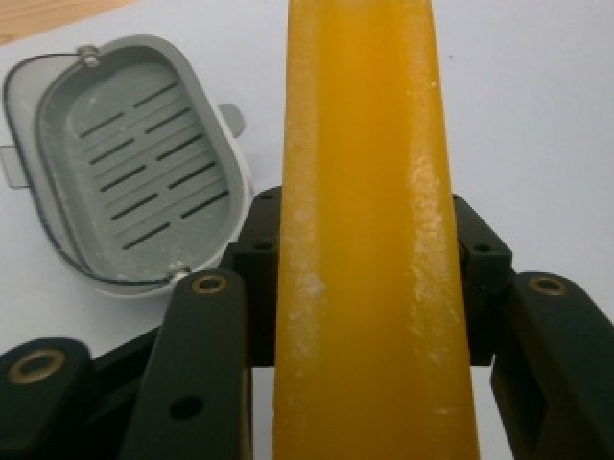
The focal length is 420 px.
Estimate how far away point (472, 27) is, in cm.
29.7
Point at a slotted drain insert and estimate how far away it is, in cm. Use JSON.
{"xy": [127, 167], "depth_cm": 19.9}
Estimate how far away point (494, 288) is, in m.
0.083
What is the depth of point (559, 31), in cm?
30.5
